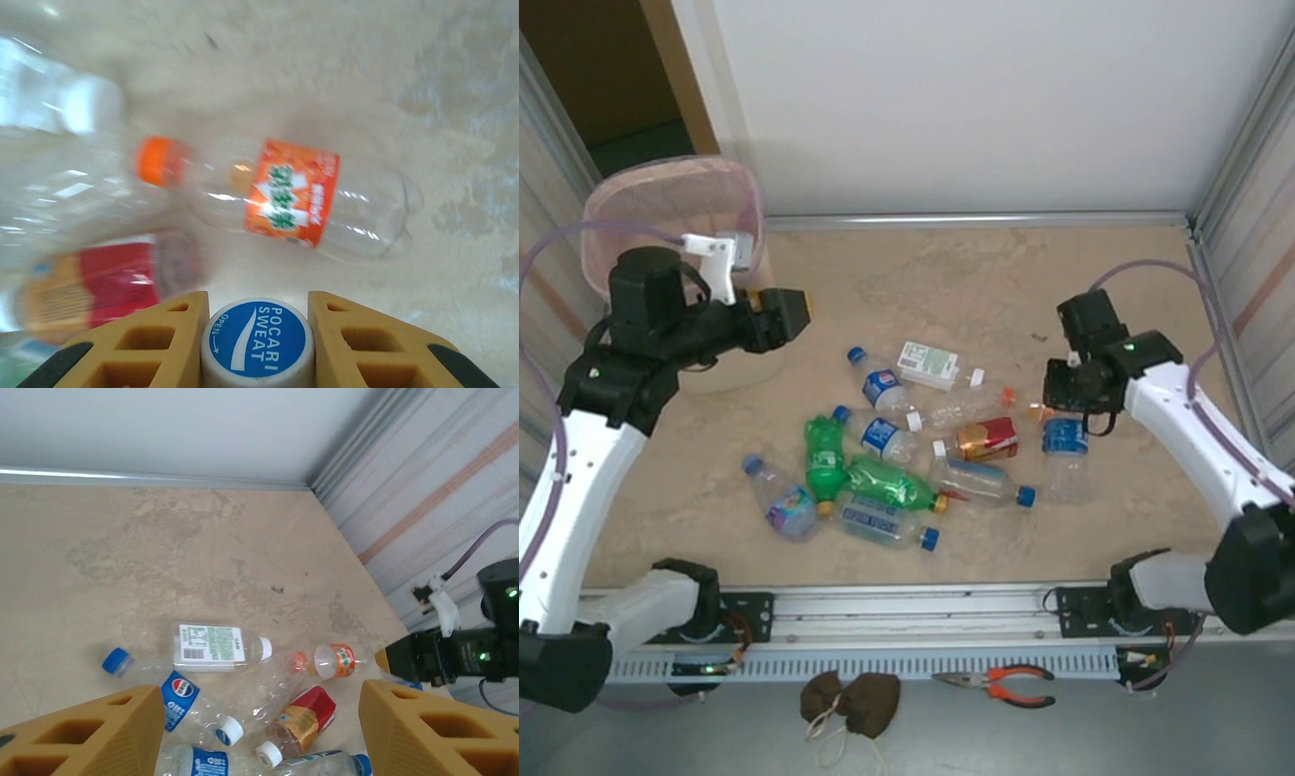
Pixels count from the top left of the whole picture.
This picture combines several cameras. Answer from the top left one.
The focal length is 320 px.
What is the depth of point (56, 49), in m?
0.234
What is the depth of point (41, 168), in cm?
23.2
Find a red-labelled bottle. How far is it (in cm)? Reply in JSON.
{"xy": [97, 279], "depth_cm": 18.0}
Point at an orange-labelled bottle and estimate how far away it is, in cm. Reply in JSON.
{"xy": [292, 202], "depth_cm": 16.2}
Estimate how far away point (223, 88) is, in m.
0.222
